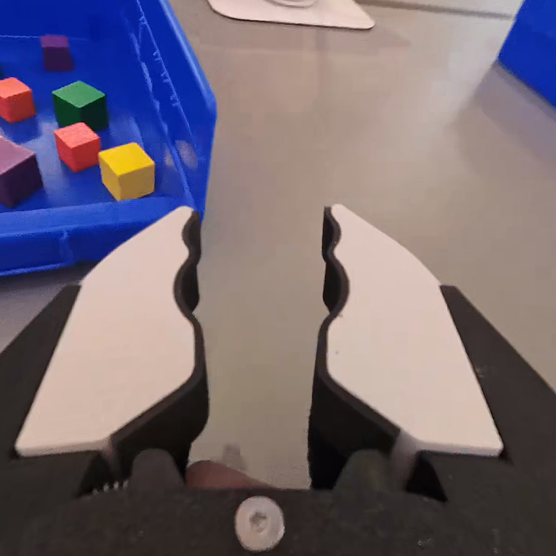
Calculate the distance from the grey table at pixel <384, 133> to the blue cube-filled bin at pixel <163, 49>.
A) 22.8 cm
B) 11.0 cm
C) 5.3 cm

A

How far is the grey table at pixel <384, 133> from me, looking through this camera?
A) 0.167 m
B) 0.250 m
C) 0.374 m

C

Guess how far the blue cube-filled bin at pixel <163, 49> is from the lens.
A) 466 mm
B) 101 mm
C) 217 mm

C

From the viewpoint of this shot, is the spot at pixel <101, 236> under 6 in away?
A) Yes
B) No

B

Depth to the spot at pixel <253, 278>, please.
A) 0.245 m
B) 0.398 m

A

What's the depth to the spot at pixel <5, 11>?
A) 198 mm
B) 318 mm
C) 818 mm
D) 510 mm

B

